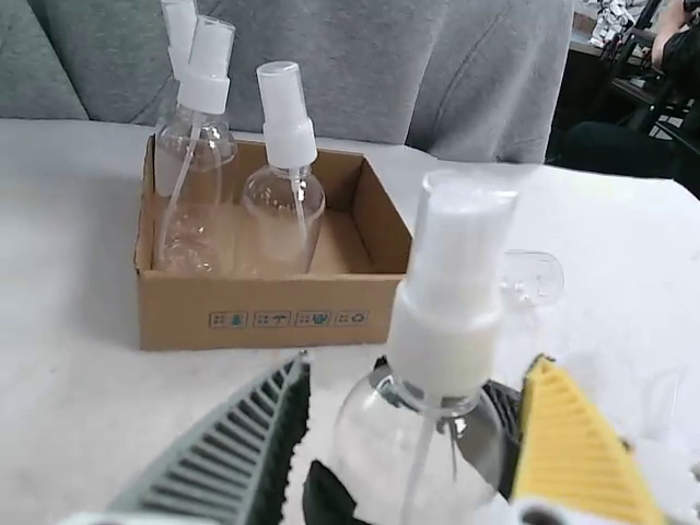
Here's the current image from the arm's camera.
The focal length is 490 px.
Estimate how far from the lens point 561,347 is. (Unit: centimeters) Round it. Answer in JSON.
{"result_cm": 34}

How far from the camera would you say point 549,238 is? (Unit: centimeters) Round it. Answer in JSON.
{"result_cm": 46}

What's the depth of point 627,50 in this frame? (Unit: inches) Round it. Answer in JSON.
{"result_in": 71}

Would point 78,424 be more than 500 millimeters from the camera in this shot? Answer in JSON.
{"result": false}

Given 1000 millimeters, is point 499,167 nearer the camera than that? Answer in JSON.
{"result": true}

